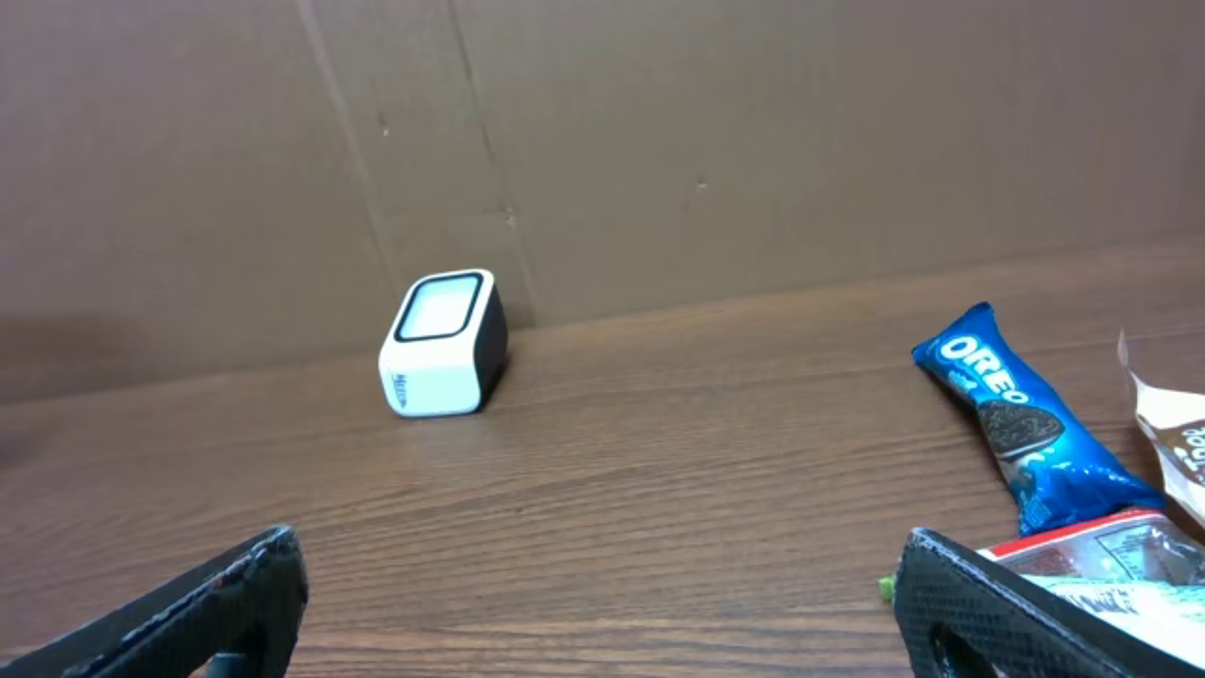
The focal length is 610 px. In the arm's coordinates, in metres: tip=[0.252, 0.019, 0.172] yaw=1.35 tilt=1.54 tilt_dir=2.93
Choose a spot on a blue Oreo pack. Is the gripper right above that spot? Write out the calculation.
Blue Oreo pack: pixel (1017, 430)
Going straight down, the gripper lands: below the image
Gap right in the image ≈ 0.192 m
Gap up in the image ≈ 0.198 m
Image right, in the arm's axes = (cos(yaw), sin(yaw)) = (cos(1.35), sin(1.35)) = (0.219, 0.976)
Image up, in the arm's axes = (-sin(yaw), cos(yaw)) = (-0.976, 0.219)
Move = gap right * image right + gap up * image up = 0.192 * (0.219, 0.976) + 0.198 * (-0.976, 0.219) = (-0.151, 0.231) m
Goal = tip + move = (0.252, 0.019) + (-0.151, 0.231) = (0.101, 0.250) m
Length of the move = sqrt((-0.151)^2 + 0.231^2) = 0.276 m
Lined up (within 0.02 m)? 0.276 >= 0.02, so no
